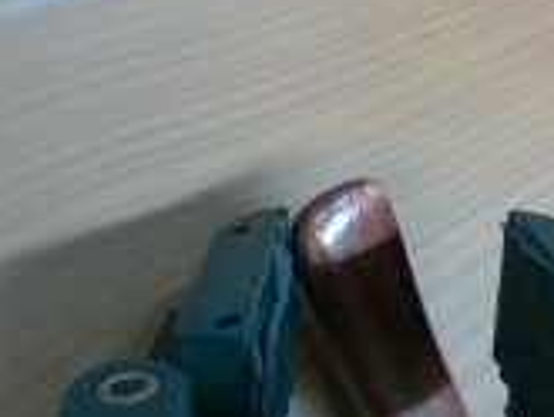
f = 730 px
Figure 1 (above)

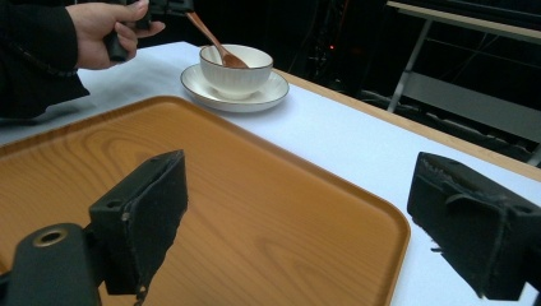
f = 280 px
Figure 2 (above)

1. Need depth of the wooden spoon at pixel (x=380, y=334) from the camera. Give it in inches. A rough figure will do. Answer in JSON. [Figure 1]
{"value_in": 4}
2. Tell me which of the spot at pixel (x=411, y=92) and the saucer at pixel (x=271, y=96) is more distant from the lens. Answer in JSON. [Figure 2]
{"value": "spot at pixel (x=411, y=92)"}
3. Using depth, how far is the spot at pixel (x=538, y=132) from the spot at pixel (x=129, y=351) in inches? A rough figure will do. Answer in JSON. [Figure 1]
{"value_in": 4}
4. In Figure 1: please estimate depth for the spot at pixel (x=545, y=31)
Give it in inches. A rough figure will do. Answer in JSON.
{"value_in": 6}
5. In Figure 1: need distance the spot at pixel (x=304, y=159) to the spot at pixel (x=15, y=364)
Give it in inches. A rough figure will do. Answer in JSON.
{"value_in": 2}
